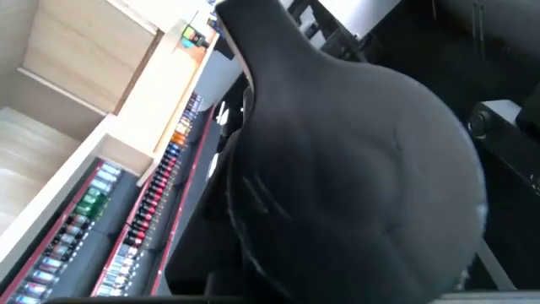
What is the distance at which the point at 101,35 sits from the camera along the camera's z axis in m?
0.689

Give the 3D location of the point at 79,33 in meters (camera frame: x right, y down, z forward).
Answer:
(-0.475, -0.295, 0.686)

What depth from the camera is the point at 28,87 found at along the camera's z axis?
0.760 metres

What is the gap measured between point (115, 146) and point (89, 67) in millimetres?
248

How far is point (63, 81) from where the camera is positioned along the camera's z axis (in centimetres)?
76.1

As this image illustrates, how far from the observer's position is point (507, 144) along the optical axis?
20.7 centimetres

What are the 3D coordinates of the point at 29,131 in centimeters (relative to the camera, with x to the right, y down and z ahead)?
(-69.0, -5.5, 78.7)

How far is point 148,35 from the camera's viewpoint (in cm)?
68.9

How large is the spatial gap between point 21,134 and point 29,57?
0.216m

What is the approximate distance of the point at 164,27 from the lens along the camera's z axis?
2.244 ft

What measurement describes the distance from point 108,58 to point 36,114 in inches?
12.26

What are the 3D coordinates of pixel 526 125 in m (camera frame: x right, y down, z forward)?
(0.183, -0.018, 0.192)

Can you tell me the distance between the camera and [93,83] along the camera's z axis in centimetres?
76.6

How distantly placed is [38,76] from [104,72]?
0.181m

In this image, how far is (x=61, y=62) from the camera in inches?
28.79

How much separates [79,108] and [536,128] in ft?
3.186

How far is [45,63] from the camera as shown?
73.1cm
